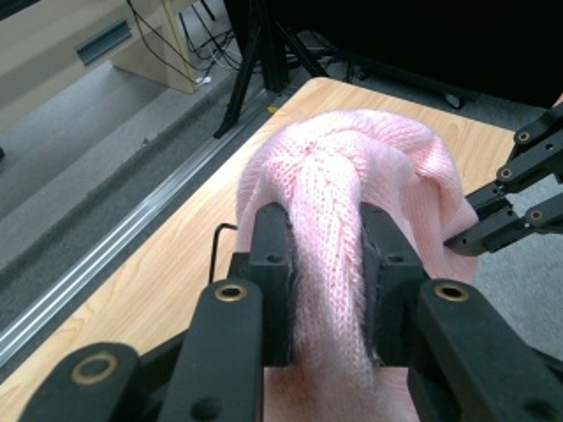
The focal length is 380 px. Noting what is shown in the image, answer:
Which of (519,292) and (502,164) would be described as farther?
(502,164)

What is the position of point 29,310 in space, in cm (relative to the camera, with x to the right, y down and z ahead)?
(-73.2, 28.8, 109.6)

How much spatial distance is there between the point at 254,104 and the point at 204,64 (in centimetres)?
41.4

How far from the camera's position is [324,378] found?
0.277 ft

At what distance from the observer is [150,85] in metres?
1.725

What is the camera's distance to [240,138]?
4.717 ft

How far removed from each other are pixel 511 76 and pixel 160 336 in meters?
1.332

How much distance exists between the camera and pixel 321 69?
151.3 centimetres

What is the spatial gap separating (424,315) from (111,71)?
6.838 ft

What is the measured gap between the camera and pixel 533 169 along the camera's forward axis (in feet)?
0.674

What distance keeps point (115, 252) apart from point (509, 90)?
1390 mm

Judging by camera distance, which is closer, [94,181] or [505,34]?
[505,34]

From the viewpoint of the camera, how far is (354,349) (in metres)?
0.081

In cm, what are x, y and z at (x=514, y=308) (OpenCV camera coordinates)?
(22.1, 9.3, 36.1)

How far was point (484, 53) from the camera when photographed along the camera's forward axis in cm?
122.9

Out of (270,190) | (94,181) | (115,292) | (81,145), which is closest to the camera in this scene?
(270,190)

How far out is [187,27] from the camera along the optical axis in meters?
2.011

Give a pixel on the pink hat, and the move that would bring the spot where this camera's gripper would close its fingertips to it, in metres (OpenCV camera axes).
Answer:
[329, 218], offset (0.002, -0.006, -0.023)
